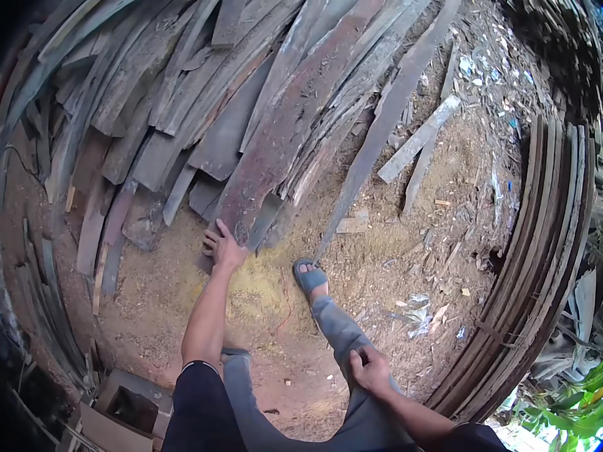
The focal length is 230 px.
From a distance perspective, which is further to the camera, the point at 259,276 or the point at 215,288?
the point at 259,276

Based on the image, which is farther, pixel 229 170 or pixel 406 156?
pixel 406 156

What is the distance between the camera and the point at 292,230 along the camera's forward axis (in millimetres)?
893

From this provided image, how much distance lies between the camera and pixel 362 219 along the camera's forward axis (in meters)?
0.91

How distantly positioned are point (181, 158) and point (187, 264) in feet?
1.38

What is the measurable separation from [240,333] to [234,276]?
11.83 inches

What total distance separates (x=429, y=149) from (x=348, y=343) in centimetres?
83.7

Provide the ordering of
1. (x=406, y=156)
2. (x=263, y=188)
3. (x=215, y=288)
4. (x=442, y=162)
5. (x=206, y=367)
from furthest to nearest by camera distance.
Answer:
(x=442, y=162), (x=406, y=156), (x=263, y=188), (x=215, y=288), (x=206, y=367)

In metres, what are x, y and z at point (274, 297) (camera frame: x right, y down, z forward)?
(-0.116, 0.304, 0.949)

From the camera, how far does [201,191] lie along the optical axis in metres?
0.76

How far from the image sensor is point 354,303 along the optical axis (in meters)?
0.97

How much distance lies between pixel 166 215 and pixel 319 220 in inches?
22.61

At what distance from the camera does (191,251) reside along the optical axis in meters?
0.86

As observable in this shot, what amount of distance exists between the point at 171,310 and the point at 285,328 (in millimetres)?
533

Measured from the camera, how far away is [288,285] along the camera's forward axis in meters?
0.94

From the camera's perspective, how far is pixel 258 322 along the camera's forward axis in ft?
3.07

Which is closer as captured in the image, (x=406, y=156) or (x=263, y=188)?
(x=263, y=188)

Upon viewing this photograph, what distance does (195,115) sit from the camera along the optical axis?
539mm

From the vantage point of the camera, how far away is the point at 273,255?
0.90 m

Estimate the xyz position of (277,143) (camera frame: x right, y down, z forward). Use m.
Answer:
(-0.070, -0.230, 0.616)

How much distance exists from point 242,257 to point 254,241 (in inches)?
7.32

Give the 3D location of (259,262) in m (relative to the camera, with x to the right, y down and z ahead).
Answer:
(-0.166, 0.142, 0.899)

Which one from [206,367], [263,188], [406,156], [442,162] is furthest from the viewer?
[442,162]
